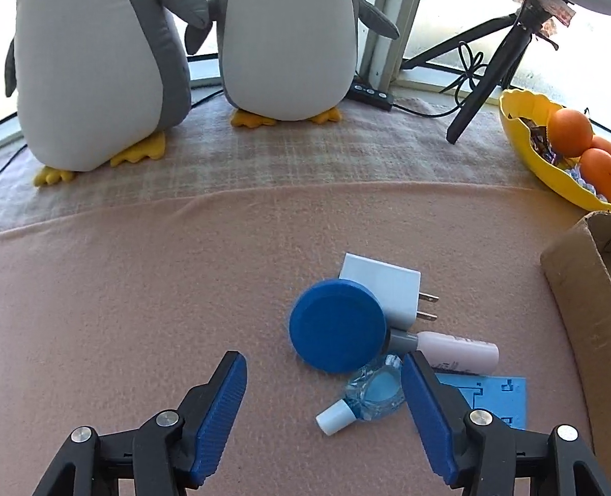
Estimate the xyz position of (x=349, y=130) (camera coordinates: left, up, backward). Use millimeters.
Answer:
(-41, 113, -283)

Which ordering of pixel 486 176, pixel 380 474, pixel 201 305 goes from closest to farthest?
pixel 380 474
pixel 201 305
pixel 486 176

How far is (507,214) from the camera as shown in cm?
24.2

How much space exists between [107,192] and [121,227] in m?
0.047

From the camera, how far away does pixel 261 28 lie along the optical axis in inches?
7.80

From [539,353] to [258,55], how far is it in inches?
12.34

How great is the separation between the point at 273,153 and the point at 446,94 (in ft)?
0.874

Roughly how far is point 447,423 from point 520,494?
15.5 centimetres

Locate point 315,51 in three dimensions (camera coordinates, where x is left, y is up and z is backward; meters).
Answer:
(-0.005, 0.159, -0.217)

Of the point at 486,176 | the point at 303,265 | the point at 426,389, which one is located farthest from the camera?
the point at 486,176

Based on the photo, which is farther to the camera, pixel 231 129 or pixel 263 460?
pixel 231 129

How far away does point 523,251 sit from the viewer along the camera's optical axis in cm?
22.0

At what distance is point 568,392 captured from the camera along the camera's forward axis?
15.4 centimetres

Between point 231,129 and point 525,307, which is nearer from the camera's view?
point 525,307

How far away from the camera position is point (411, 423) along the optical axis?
0.481 feet

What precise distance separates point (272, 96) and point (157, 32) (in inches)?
4.64

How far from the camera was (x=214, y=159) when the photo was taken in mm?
246

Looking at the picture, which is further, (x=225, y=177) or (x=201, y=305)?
(x=225, y=177)

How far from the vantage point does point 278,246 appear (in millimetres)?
203

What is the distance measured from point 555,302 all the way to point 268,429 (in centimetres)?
23.8

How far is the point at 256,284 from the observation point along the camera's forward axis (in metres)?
0.187

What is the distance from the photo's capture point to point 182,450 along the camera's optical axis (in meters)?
0.063

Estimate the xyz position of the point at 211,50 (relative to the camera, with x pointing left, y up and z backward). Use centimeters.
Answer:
(11.5, 23.9, -30.9)
